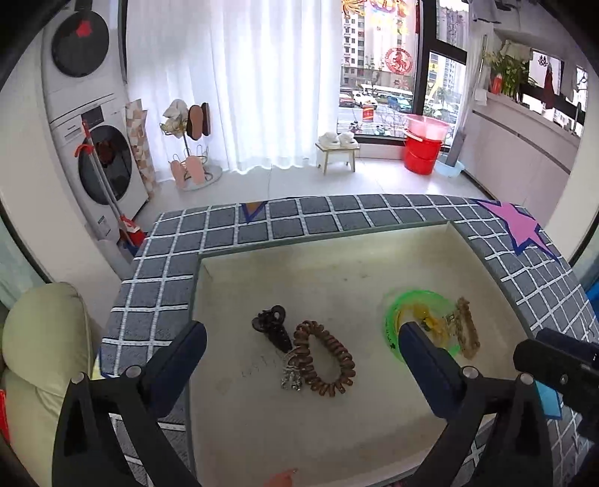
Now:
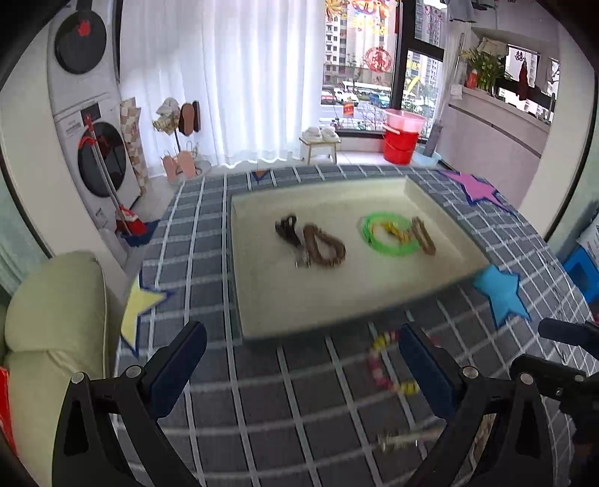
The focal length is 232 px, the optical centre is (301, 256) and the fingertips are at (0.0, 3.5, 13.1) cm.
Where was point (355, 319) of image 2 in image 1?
out of view
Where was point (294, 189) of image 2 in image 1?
[292, 246]
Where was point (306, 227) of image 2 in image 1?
[299, 328]
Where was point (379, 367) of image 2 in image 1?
out of view
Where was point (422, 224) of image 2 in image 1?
[466, 308]
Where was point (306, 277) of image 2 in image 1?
[294, 407]
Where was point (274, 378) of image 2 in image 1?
out of view
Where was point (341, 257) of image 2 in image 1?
[347, 379]
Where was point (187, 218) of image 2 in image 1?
[154, 277]
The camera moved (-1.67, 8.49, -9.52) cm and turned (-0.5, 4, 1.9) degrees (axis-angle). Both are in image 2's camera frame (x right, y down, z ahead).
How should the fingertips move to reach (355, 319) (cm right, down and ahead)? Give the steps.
In image 1: out of view, so can't triangulate
Depth by eye ≈ 17.6 cm
Right of the camera ≈ 4.3 cm
Down from the camera ≈ 5.0 cm
Offset = (right, down, depth) - fingertips = (4.3, 5.0, 17.6) - (0.0, 3.5, 13.1) = (4.3, 1.5, 4.5) cm
If I closed now, would that point be between the fingertips? no
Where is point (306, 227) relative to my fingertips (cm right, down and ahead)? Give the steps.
In image 1: (299, 328)
Lens distortion: small
With the camera's turn undone = (299, 328) rotated by (0.5, -4, -1.9) degrees = (285, 326)
Disparity in y = 326 - 227 = 99 px
Pixels from centre = 326 - 256 = 70 px
Depth = (focal length * move down - pixels from centre * move ahead) / disparity = (232 * 8.49 - 70 * (-9.52)) / 99 = (1969.68 - (-666.4)) / 99 = 2636.08 / 99 = 26.6 cm
Right of the camera = (x - centre x) * depth / focal length = (306 - 301) * 26.6 / 232 = 0.6 cm
Down from the camera = (y - centre y) * depth / focal length = (227 - 256) * 26.6 / 232 = -3.3 cm
Offset = (right, down, depth) - fingertips = (0.6, -3.3, 26.6) - (0.0, 3.5, 13.1) = (0.6, -6.8, 13.5) cm
If I closed now, would that point be between the fingertips? no
